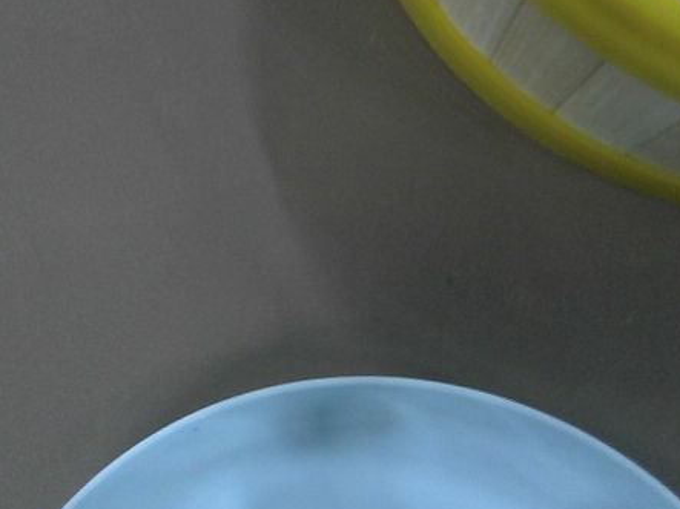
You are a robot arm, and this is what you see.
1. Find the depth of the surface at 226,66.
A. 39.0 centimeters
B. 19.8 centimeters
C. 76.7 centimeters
B. 19.8 centimeters
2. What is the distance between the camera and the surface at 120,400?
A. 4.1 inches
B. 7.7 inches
B. 7.7 inches
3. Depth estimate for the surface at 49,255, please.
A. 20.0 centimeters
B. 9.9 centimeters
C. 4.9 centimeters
A. 20.0 centimeters
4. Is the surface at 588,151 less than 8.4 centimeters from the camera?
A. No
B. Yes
A. No
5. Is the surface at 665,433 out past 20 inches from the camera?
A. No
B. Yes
A. No
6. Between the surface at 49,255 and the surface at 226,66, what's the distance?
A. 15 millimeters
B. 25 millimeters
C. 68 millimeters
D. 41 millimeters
C. 68 millimeters
